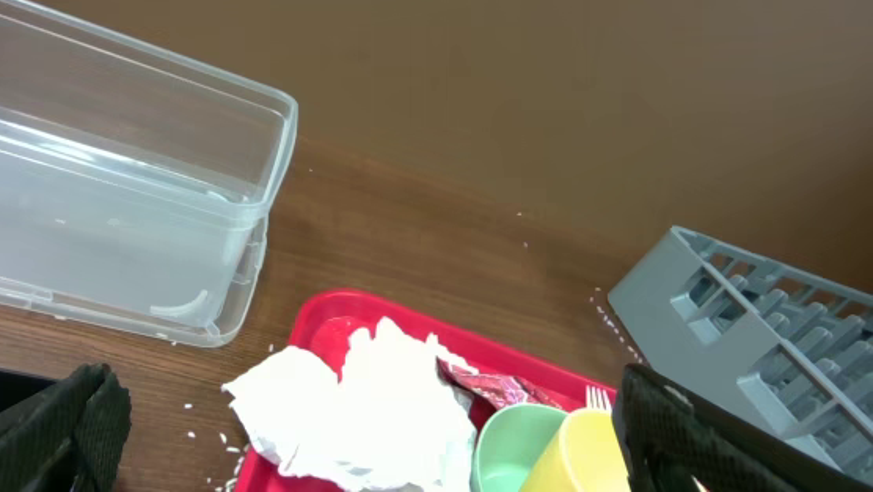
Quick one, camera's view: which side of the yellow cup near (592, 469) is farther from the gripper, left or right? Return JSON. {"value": "right"}
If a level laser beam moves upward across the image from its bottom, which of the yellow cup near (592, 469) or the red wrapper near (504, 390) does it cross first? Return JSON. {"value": "the yellow cup"}
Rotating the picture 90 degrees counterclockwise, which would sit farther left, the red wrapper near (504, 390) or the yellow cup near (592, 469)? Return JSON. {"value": "the red wrapper"}
